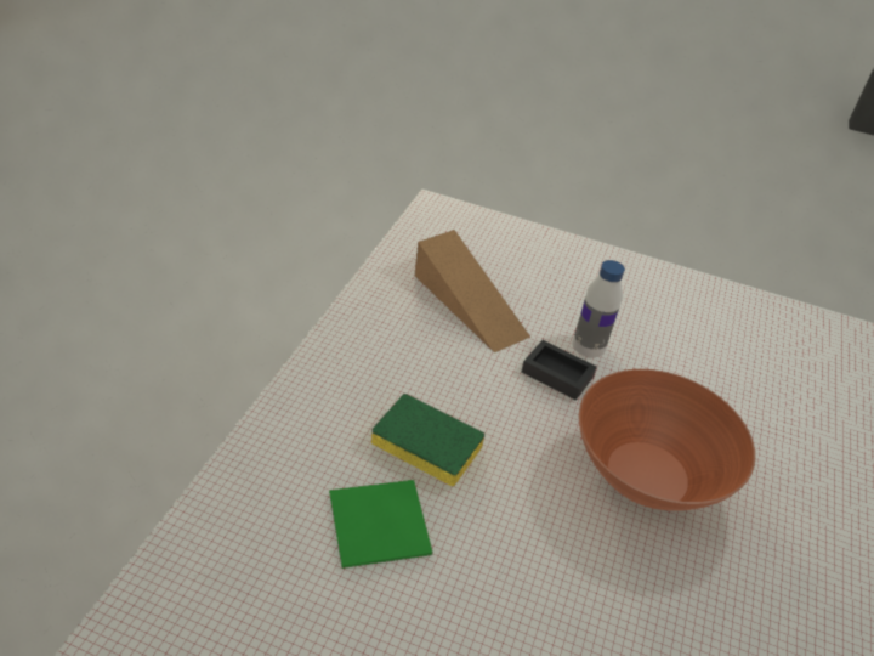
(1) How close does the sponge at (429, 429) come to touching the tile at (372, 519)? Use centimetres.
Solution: 1.8cm.
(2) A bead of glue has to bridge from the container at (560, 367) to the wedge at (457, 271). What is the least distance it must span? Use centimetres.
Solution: 2.7cm.
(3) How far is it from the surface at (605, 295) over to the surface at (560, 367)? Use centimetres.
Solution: 11.1cm.
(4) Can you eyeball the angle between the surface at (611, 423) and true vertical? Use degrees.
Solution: 38°.
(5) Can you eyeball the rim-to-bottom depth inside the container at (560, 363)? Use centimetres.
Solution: 1.3cm.
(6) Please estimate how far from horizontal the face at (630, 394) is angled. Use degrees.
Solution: 58°.
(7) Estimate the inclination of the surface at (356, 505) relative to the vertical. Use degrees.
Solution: 90°.
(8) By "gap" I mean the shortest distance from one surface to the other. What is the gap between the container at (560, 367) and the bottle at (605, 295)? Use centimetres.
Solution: 3.0cm.
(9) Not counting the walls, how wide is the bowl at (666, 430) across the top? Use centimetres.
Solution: 19.1cm.
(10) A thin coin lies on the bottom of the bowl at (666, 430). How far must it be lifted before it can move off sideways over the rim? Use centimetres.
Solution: 7.4cm.
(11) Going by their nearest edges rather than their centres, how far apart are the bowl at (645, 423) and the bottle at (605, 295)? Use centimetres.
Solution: 10.1cm.
